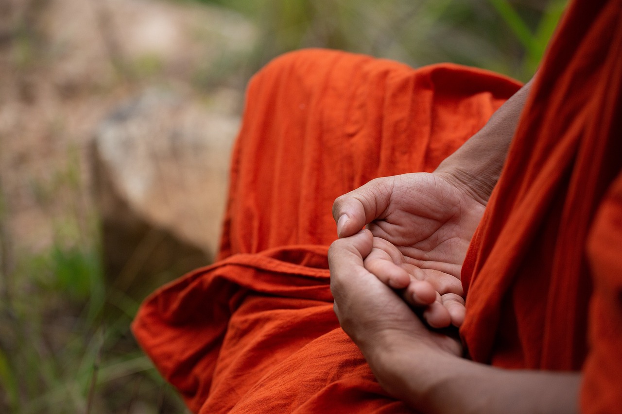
- closer to camera (pixel (572,334) vs the rock at (160,184)): pixel (572,334)
- pixel (603,304) depth estimate: 0.39 m
- distance camera to pixel (18,153): 1.49 m
- 3D distance between pixel (572,334) and the rock at (160,184): 0.78 m
- pixel (276,69) z-depth: 0.82 m
- 3D dist pixel (18,153) to pixel (603,304): 1.38 m
